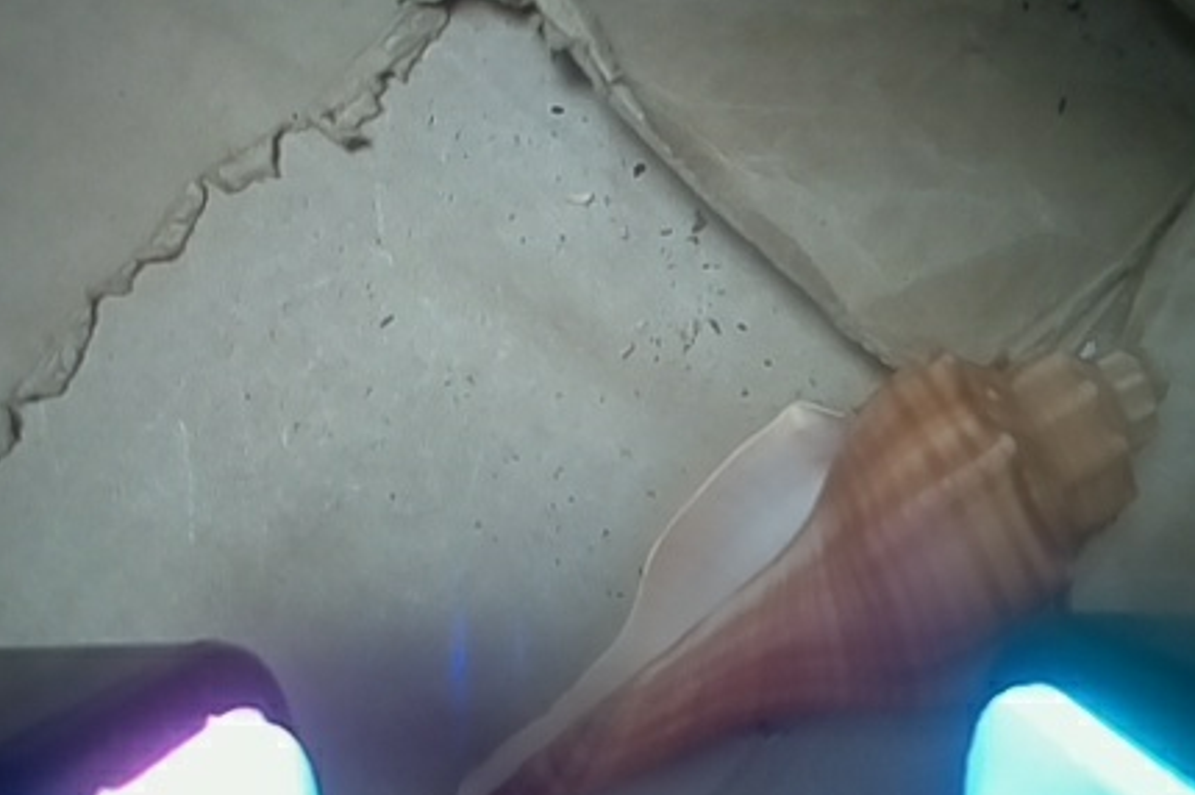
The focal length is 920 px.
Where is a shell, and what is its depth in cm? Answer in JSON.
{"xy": [954, 507], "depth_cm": 7.6}
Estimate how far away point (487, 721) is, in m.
0.10
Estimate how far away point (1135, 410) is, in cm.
8.4
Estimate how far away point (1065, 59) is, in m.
0.11
